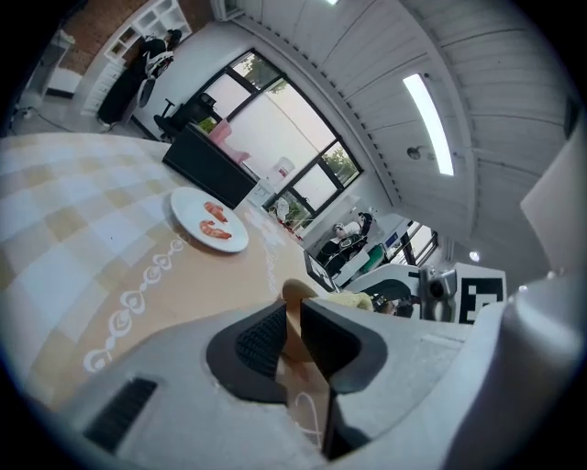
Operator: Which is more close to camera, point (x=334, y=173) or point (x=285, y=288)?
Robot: point (x=285, y=288)
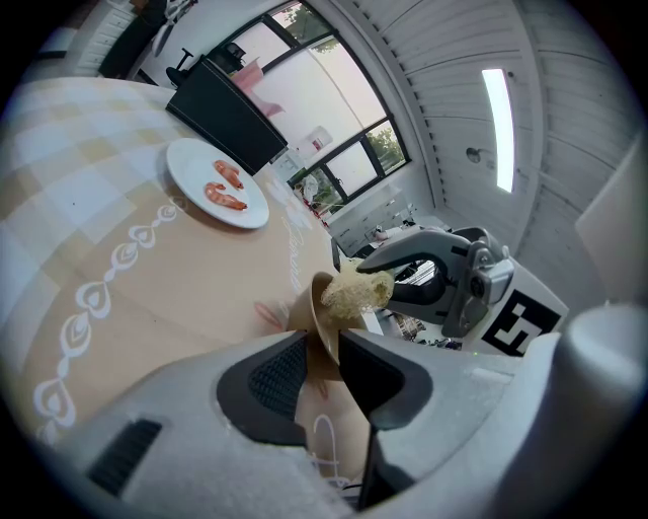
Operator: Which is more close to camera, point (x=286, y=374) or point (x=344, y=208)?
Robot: point (x=286, y=374)
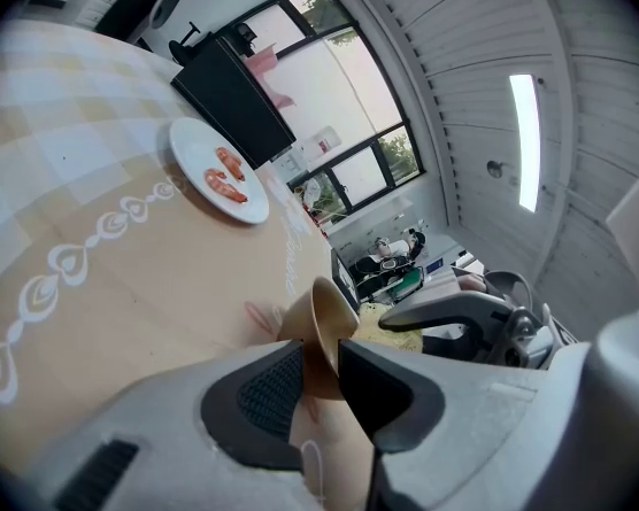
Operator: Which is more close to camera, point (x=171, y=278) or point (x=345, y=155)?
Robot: point (x=171, y=278)
